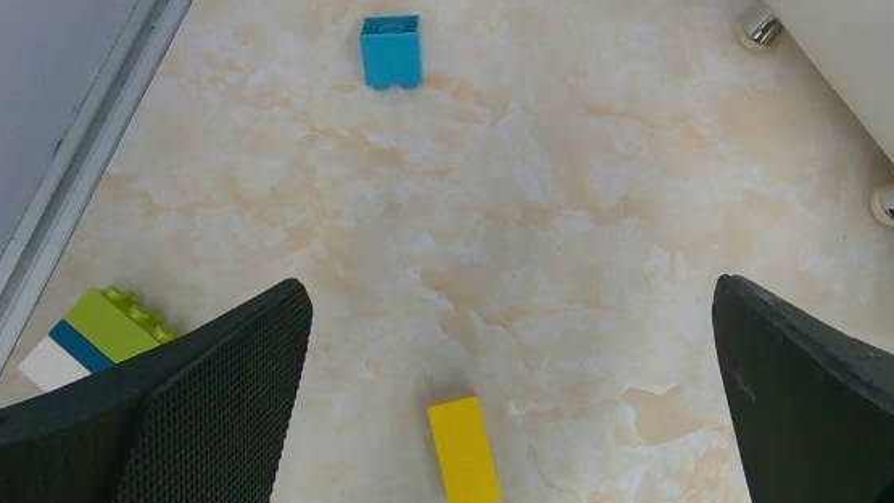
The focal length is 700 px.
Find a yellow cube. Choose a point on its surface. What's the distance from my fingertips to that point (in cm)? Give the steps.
Where the fingertips would meet: at (510, 294), depth ≈ 14.9 cm
Yellow cube: at (455, 416), depth ≈ 33.2 cm
Ahead = object depth − fingertip depth = 33.2 − 14.9 = 18.3 cm
Right of the fingertips ≈ -2.7 cm
Down from the fingertips ≈ 8.2 cm
Straight-line distance = √(ahead² + right² + down²) = √(18.3² + (-2.7)² + 8.2²) = 20.2 cm
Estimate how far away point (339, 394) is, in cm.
35.5
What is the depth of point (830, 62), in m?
0.324
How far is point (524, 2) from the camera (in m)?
0.413
